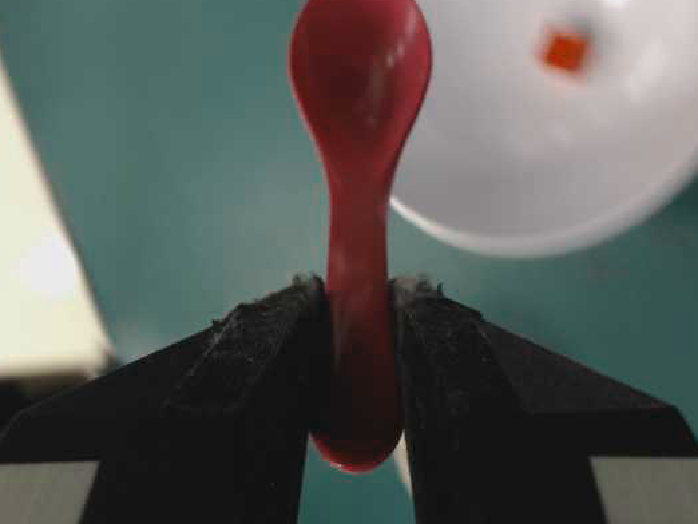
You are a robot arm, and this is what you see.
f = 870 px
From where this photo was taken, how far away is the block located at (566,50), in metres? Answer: 0.303 m.
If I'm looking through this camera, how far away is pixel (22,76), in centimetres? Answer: 56.8 cm.
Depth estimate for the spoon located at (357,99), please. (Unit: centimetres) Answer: 16.8 cm.
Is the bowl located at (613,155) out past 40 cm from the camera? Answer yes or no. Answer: No.
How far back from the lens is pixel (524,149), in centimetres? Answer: 31.1 cm.
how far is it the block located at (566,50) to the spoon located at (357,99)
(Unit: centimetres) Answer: 16.0 cm.
